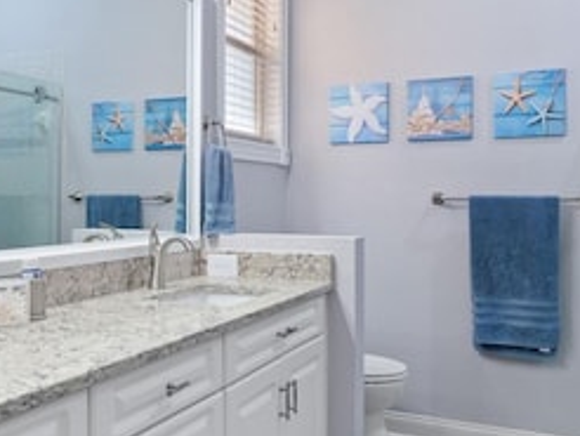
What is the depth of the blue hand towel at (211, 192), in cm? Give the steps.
Edges: (212, 143), (212, 234)
True span: about 34.7 cm
Span in pixels = 234 - 143 = 91 px
Focal length: about 670 px
Distance from the camera = focal length * true span / span in pixels = 670 * 34.7 / 91 = 255.5 cm
